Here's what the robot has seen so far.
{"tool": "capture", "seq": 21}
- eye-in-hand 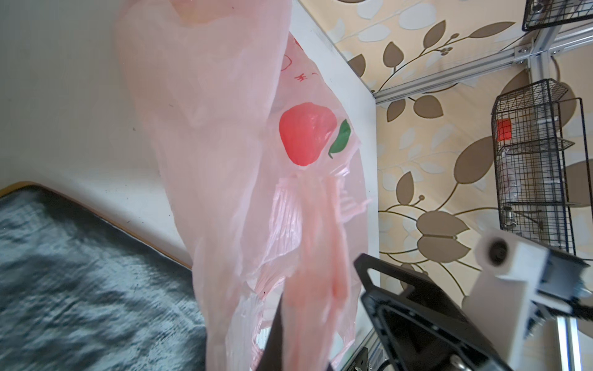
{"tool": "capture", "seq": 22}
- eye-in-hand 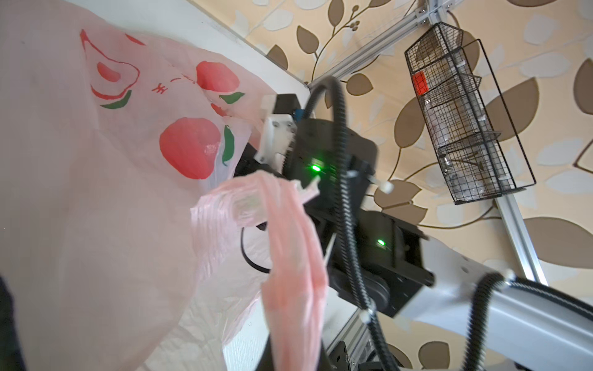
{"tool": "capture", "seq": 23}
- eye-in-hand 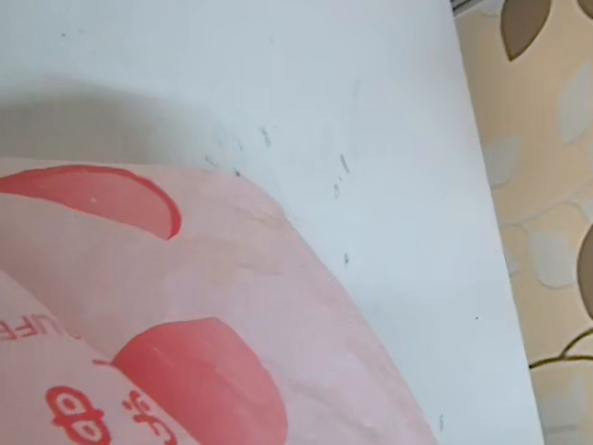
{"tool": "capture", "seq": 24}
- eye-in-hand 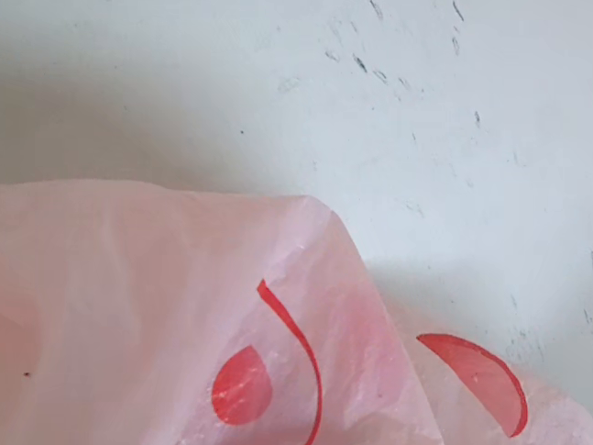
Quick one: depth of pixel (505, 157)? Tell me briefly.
Approximately 15.7 inches.

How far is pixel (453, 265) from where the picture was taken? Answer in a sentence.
Its depth is about 14.0 inches.

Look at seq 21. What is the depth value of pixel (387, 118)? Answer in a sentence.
Pixel (387, 118) sits about 30.9 inches away.

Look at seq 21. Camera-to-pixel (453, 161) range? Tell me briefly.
Roughly 25.6 inches from the viewpoint.

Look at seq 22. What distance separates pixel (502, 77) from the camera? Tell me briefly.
Approximately 19.8 inches.

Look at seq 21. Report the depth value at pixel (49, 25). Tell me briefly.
5.9 inches or so.

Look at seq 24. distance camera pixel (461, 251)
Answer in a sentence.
Pixel (461, 251) sits about 14.2 inches away.

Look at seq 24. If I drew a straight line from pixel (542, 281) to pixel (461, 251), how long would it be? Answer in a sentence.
It's about 3.0 inches.

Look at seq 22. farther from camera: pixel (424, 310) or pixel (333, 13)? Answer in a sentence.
I'd go with pixel (333, 13).

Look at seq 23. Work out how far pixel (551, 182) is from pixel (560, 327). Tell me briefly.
5.9 inches

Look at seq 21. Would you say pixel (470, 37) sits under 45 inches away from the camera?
Yes.

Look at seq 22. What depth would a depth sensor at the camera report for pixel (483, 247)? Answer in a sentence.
That's 20.6 inches.

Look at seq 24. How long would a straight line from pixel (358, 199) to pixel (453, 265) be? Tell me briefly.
2.9 inches

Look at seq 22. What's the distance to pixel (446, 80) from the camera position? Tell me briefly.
Looks like 20.3 inches.

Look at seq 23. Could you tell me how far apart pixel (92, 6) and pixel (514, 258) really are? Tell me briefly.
Around 18.9 inches.

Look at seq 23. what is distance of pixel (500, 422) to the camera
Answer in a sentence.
I'd say 19.7 inches.

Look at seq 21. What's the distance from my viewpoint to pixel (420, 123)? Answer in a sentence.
Pixel (420, 123) sits about 28.1 inches away.

